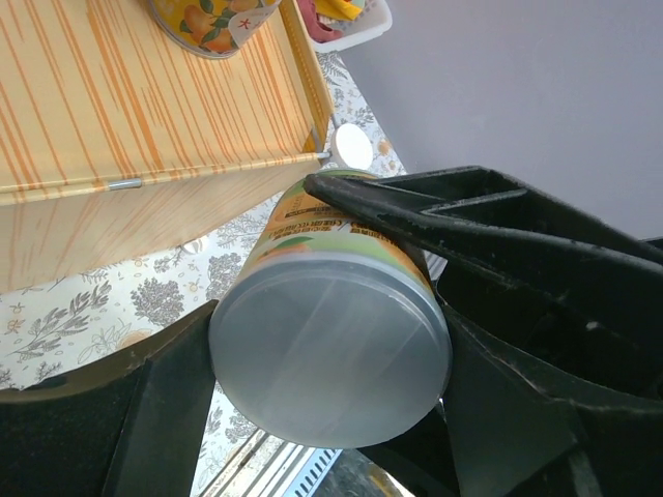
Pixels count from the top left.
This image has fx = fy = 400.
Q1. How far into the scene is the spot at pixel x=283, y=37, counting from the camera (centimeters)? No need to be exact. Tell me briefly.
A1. Its depth is about 29 centimeters.

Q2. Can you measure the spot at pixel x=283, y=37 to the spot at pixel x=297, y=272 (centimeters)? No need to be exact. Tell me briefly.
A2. About 25 centimeters.

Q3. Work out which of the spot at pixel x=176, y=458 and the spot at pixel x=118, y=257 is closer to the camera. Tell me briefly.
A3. The spot at pixel x=176, y=458.

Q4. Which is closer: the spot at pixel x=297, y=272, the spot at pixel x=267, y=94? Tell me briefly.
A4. The spot at pixel x=297, y=272 is the nearer one.

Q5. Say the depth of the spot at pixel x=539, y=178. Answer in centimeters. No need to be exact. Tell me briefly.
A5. That's 75 centimeters.

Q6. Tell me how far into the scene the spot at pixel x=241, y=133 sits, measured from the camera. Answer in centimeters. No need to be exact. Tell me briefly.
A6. That's 26 centimeters.

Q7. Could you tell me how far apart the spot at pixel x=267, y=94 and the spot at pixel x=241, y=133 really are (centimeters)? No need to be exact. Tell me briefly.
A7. I'd say 4 centimeters.

